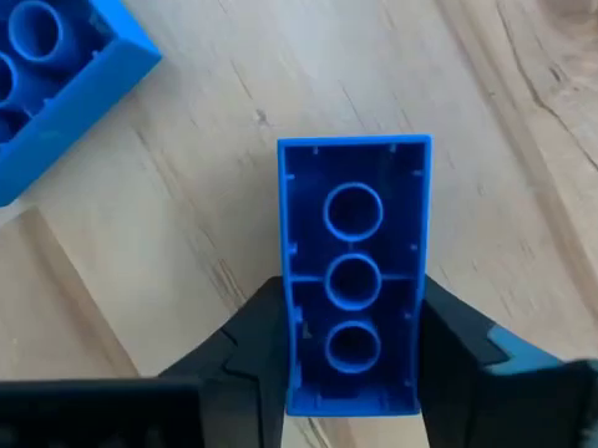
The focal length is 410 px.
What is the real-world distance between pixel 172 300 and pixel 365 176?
6.5 centimetres

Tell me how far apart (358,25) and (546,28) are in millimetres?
42

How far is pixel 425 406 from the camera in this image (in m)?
0.077

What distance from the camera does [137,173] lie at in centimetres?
10.7

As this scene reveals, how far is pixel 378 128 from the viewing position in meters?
0.097

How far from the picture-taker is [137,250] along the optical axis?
0.112m

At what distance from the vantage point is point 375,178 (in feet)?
0.275

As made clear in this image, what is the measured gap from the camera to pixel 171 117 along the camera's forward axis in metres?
0.103

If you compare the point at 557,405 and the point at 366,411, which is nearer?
the point at 557,405

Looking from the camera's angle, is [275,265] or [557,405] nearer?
[557,405]

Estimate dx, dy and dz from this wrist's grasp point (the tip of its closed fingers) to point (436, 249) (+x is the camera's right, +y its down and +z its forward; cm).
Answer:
(2.2, -1.2, -0.8)

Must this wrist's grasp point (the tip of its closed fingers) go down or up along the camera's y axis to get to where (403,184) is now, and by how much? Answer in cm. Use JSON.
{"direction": "up", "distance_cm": 2.7}

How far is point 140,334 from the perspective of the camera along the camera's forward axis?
4.59 inches

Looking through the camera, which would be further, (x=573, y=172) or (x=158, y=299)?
(x=158, y=299)

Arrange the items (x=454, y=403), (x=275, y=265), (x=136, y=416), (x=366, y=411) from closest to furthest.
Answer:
(x=136, y=416) < (x=454, y=403) < (x=366, y=411) < (x=275, y=265)

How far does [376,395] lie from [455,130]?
0.209 feet

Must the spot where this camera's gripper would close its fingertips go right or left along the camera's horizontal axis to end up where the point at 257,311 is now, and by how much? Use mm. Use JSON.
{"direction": "left", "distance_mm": 21}

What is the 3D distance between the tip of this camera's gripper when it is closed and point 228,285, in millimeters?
31

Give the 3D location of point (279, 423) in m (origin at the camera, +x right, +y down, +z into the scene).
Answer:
(-0.004, 0.039, 0.078)

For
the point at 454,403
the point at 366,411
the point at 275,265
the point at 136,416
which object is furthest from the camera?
the point at 275,265

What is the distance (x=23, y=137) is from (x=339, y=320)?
79mm

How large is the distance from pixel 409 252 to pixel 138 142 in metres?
0.073

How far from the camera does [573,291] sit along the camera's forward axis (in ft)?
0.324

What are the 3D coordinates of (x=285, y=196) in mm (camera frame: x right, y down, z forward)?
(-3, -6, 82)

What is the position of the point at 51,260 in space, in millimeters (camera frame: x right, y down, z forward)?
(-70, 11, 116)

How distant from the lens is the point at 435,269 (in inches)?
4.02
